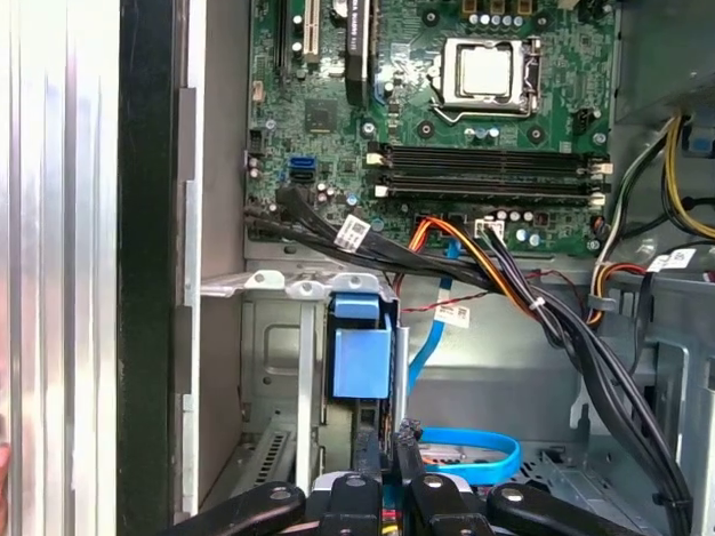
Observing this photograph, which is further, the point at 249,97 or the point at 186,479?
the point at 249,97

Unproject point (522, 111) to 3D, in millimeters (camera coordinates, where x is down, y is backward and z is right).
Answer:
(-105, -302, 110)

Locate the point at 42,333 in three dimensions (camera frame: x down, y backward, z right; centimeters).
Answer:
(4.8, -33.2, -23.4)

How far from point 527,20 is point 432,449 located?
30.3cm

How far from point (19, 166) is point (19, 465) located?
225 mm

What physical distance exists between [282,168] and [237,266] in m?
0.073

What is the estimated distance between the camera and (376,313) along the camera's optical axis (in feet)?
0.554

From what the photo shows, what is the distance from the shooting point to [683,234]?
316 mm

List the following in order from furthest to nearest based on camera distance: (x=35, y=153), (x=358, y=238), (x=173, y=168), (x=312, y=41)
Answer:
(x=35, y=153), (x=312, y=41), (x=358, y=238), (x=173, y=168)

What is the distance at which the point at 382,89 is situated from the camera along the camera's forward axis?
0.304 m

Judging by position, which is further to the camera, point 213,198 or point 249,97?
point 249,97

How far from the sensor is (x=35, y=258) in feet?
1.081

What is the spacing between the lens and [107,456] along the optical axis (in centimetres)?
33.9

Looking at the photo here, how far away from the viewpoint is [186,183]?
0.158m

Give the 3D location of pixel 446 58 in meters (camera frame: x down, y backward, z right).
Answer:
(-0.138, -0.300, 0.059)

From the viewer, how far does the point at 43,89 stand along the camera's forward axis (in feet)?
1.064

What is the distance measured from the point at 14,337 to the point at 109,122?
0.572 feet

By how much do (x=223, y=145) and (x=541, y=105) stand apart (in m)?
0.210

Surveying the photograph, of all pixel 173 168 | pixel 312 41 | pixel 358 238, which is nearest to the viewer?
pixel 173 168

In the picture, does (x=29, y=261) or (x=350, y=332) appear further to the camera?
(x=29, y=261)

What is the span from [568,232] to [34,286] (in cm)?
38.5

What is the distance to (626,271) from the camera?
28.4 centimetres

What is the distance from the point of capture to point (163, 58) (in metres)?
0.150
